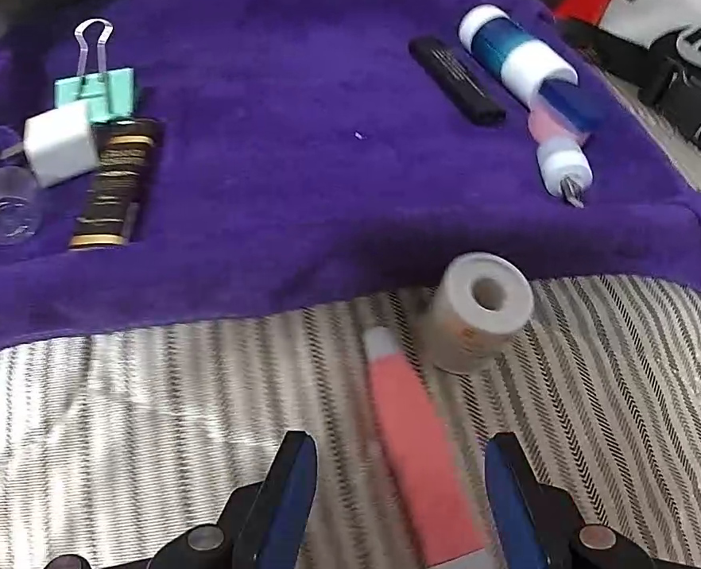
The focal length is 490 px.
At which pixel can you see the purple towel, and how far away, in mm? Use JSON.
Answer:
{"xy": [281, 151], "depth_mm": 207}

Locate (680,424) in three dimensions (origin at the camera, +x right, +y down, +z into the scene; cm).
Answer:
(13.0, 5.4, 15.5)

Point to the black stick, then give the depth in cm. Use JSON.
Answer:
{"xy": [456, 79], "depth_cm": 24.2}

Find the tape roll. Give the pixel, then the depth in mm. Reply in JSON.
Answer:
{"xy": [476, 318], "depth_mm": 137}

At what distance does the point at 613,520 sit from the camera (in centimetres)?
13.2

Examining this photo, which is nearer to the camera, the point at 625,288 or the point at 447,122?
the point at 625,288

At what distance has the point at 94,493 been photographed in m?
0.12

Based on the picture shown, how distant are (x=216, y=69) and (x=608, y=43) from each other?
0.29 m

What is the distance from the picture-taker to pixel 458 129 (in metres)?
0.23

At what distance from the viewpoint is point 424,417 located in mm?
138

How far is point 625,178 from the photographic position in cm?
21.0

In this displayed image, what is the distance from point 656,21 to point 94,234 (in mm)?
403

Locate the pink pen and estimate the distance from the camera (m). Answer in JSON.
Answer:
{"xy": [424, 469], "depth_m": 0.129}

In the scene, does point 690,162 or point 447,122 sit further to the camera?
point 690,162

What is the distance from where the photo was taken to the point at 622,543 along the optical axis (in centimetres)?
6.6

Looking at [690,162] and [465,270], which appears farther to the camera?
[690,162]

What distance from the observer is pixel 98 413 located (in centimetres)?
13.7

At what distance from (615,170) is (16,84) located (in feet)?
1.03

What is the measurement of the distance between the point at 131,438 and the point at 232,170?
0.373ft

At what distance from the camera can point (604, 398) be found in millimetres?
159

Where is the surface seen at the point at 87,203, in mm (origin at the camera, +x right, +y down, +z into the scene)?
(-102, -32, 167)

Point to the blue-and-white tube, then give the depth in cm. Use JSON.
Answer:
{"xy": [516, 56], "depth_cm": 23.6}
